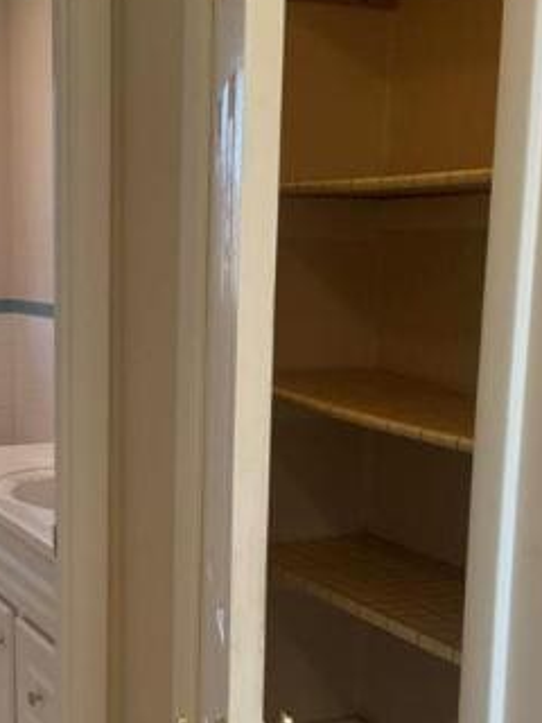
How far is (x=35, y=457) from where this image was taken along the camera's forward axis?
3.26 m

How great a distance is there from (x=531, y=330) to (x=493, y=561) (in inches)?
9.2

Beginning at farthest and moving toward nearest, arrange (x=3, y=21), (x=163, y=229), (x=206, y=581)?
(x=3, y=21) > (x=163, y=229) > (x=206, y=581)

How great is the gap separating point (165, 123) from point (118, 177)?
177mm

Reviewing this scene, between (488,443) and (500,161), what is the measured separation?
0.91 feet

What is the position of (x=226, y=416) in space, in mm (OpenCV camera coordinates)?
(-44, 56, 1172)

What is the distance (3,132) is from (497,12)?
2.73 meters

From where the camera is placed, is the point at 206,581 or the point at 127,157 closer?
the point at 206,581

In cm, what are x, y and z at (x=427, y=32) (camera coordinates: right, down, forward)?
(26, -56, 213)

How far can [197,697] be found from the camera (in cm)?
175

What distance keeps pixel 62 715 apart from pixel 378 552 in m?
0.64

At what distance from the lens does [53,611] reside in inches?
90.3

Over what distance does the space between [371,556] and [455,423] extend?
0.49 meters

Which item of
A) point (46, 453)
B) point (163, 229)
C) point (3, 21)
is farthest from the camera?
point (3, 21)

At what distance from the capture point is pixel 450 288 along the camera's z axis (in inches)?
81.2

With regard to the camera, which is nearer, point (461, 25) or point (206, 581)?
point (206, 581)

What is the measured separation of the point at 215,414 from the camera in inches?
51.9

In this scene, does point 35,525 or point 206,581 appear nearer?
point 206,581

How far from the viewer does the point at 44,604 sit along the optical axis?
236 cm

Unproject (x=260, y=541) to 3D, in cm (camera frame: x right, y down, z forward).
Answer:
(-1, 17, 110)

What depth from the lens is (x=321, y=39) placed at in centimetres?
214

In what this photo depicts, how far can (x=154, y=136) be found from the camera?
1.92 metres

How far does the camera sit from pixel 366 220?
218 centimetres
